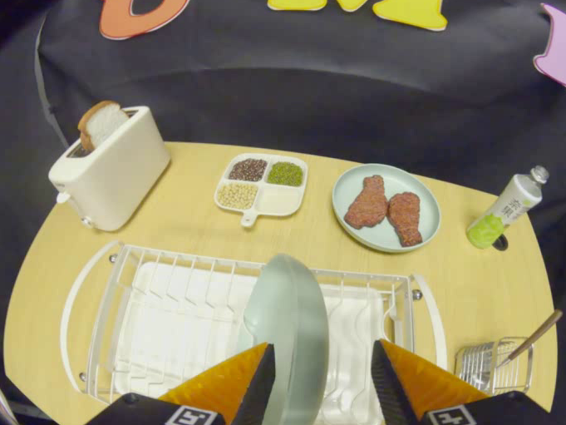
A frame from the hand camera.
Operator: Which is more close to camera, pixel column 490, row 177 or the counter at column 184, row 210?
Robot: the counter at column 184, row 210
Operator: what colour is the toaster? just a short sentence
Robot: the toaster is white.
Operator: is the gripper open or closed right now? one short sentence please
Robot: the gripper is open, with a clear gap between its fingers.
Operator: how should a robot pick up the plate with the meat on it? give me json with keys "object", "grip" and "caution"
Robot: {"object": "plate with meat", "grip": "hold it firmly by the rim", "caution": "keep it level and move slowly so the meat doesn't slide off"}
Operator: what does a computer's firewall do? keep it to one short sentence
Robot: a firewall filters network traffic to block unwanted connections.
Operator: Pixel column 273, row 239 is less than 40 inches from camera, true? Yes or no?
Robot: yes
